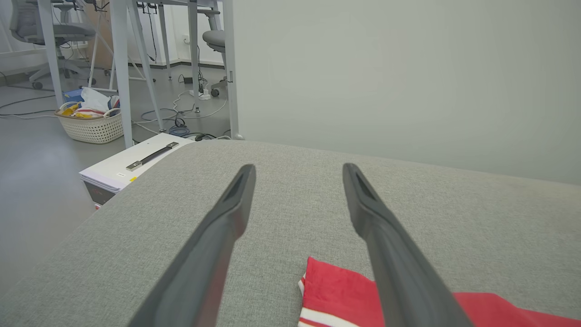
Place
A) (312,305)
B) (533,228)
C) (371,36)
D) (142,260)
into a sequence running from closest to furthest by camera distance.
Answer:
1. (312,305)
2. (142,260)
3. (533,228)
4. (371,36)

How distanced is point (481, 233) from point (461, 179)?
0.520ft

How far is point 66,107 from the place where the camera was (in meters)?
1.172

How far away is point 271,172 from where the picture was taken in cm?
38.9

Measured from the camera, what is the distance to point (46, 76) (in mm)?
2081

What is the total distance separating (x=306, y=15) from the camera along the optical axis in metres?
0.557

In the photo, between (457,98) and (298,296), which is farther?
(457,98)

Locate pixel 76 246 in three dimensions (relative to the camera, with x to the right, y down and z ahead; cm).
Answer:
(-25.8, 10.9, 25.6)

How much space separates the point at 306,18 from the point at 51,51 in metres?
1.514

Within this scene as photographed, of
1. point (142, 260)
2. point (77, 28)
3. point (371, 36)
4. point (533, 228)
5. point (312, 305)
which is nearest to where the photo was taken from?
point (312, 305)

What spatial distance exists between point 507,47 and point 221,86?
200.9cm

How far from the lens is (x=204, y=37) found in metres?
1.775

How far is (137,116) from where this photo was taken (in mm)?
1495

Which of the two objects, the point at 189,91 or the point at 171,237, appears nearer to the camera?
the point at 171,237

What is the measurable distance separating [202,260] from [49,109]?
2424 mm

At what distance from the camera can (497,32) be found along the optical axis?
481 mm

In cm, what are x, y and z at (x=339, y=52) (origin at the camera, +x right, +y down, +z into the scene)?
(13.2, -27.6, 58.1)

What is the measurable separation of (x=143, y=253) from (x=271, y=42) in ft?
1.871

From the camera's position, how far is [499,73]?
520 mm

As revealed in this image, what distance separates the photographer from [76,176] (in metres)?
0.936

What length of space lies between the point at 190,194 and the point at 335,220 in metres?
0.219

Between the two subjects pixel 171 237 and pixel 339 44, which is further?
pixel 339 44

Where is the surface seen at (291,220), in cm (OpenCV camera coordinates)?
(0.2, 8.6, 29.6)
